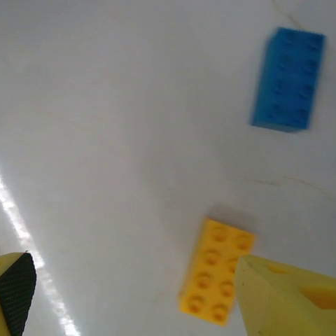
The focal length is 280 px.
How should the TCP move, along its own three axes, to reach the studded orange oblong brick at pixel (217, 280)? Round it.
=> 6 centimeters right; 7 centimeters down; 6 centimeters forward.
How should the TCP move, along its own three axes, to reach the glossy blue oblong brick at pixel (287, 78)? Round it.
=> 10 centimeters right; 4 centimeters up; 12 centimeters forward.
